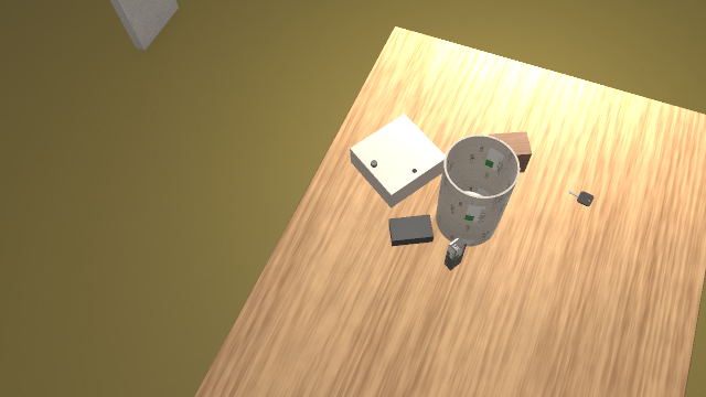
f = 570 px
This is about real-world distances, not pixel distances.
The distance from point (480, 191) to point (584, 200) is 19 cm.
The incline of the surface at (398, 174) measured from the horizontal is 0°.
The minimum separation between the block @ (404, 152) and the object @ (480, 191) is 4 cm.
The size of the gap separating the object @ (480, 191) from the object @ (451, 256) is 2 cm.
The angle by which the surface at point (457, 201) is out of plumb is 0°.
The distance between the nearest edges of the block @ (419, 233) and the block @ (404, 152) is 3 cm.
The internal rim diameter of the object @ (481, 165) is 11 cm.
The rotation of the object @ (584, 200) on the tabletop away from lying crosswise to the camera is 32°.
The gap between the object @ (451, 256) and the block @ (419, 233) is 4 cm.
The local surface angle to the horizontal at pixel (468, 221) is 89°.
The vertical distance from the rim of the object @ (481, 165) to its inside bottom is 18 cm.
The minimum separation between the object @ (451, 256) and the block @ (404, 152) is 14 cm.
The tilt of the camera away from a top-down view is 28°.
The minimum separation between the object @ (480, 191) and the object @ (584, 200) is 14 cm.
